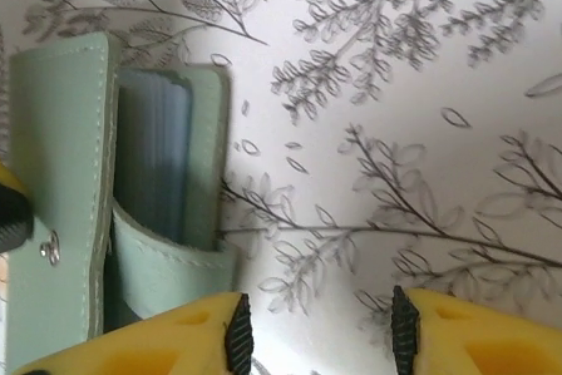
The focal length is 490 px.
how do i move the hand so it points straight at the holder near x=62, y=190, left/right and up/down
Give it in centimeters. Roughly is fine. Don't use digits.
left: seven centimetres; up: zero centimetres

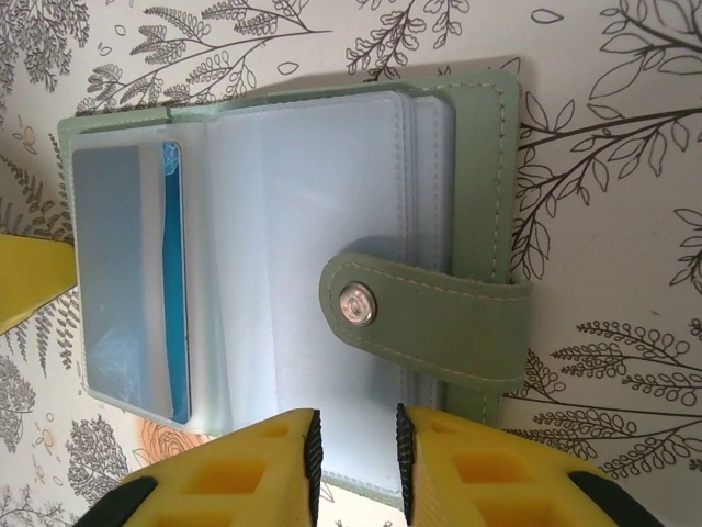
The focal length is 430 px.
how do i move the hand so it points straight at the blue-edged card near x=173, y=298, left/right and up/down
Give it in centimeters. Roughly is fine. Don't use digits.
left: five centimetres; up: one centimetre

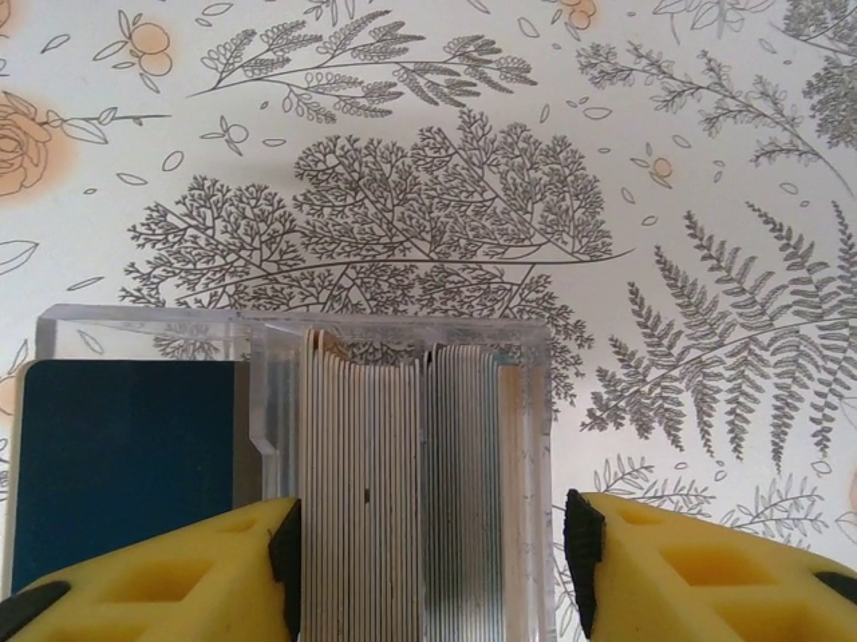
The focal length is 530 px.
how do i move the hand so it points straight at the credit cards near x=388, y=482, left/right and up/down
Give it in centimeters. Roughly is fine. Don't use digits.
left: one centimetre; up: one centimetre

